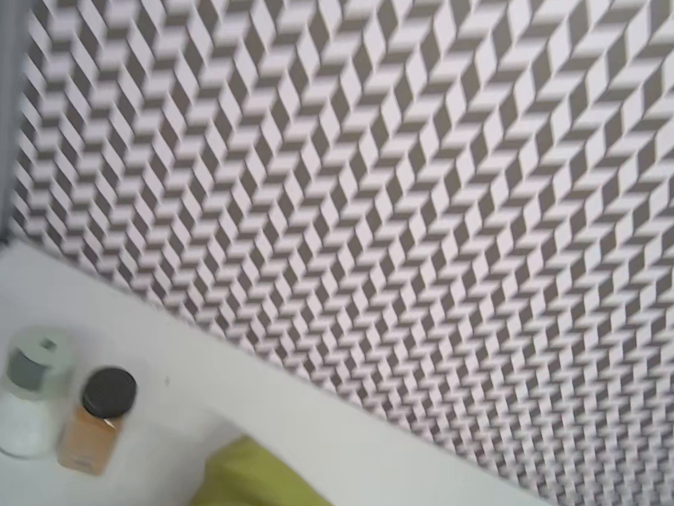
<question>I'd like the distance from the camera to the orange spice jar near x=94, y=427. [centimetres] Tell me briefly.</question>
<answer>The orange spice jar near x=94, y=427 lies at roughly 35.4 cm from the camera.</answer>
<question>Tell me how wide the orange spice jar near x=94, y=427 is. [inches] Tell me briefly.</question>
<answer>The physical width of the orange spice jar near x=94, y=427 comes out to 1.6 in.</answer>
